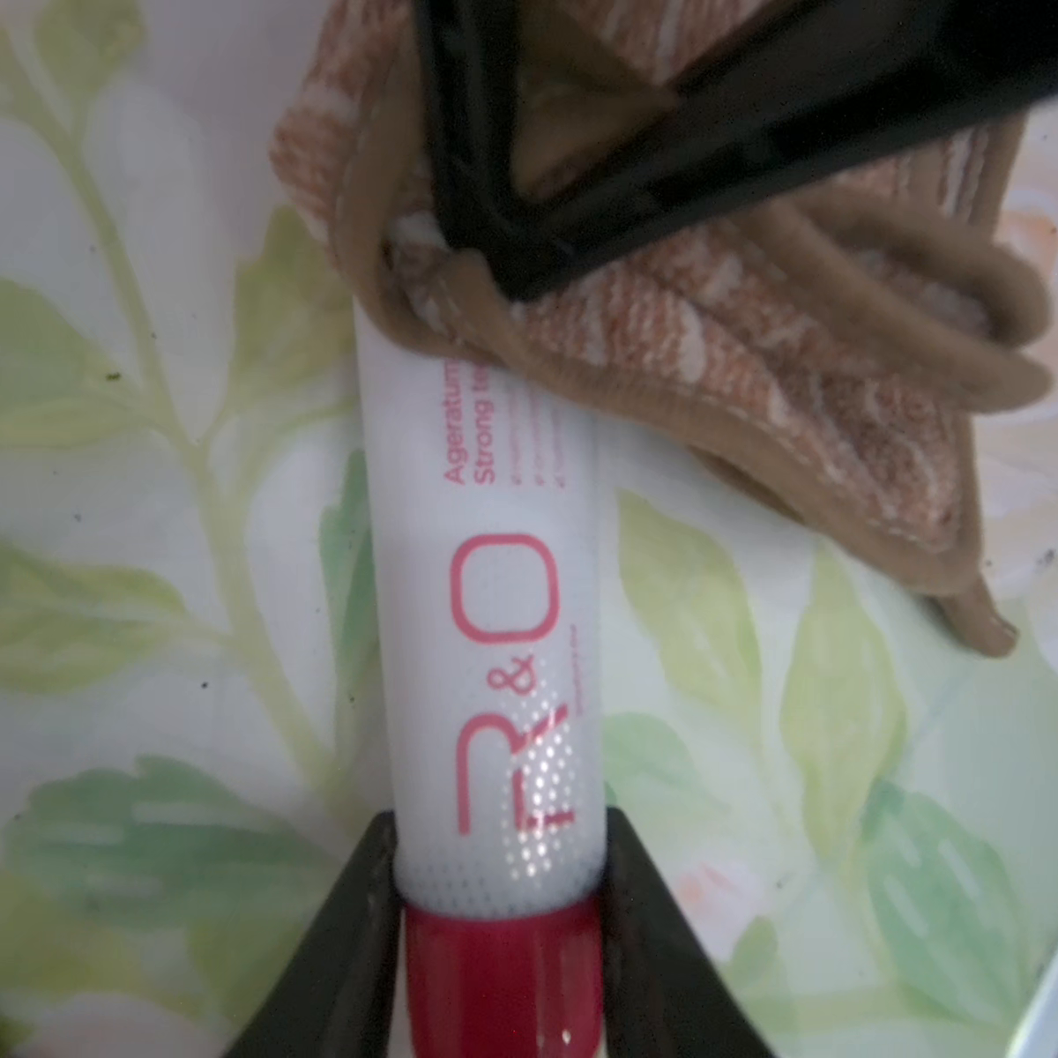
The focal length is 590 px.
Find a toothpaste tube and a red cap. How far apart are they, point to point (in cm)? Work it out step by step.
Toothpaste tube: at (478, 446), depth ≈ 8.4 cm
Red cap: at (507, 979), depth ≈ 7.7 cm
Difference across the image ≈ 6.5 cm
Depth difference = 8.4 - 7.7 = 0.7 cm
Distance = √(difference across the image² + depth difference²) = √(6.5² + 0.7²) = 6.5 cm
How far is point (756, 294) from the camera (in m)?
0.077
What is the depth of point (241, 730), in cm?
9.4
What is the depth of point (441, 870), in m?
0.078
